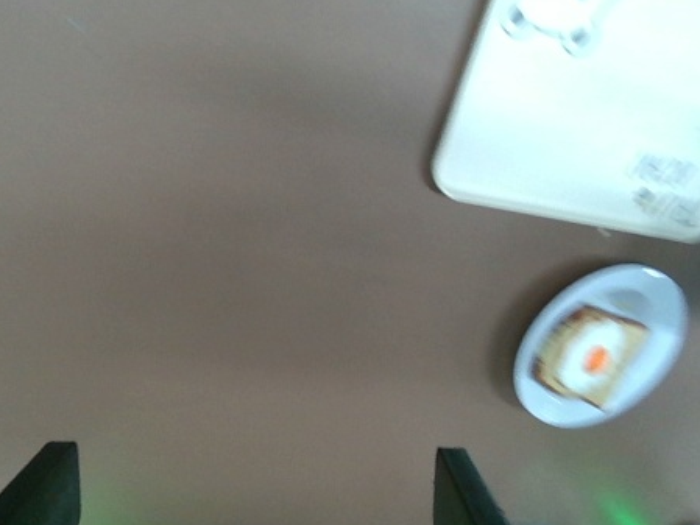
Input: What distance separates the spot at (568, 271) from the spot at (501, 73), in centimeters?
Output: 26
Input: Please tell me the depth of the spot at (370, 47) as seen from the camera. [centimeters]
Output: 52
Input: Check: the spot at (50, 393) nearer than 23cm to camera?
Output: no
